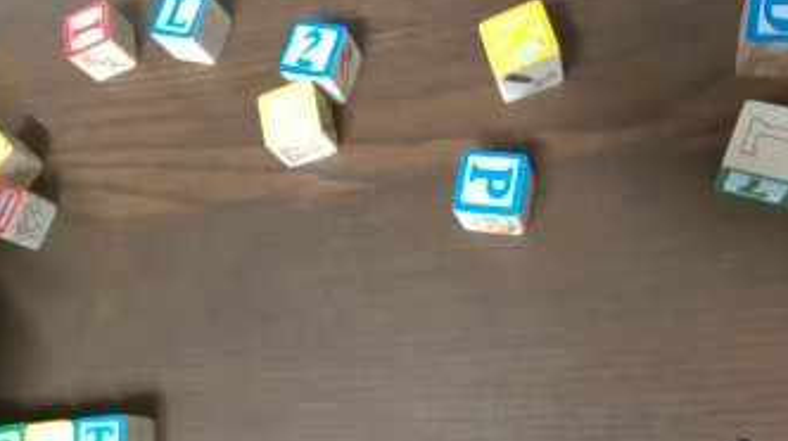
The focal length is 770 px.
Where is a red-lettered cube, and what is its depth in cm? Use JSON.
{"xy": [98, 29], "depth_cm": 44.4}
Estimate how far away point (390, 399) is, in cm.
36.9
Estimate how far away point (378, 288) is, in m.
0.383
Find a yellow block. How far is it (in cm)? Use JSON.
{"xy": [516, 34], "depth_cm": 35.3}
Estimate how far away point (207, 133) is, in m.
0.440
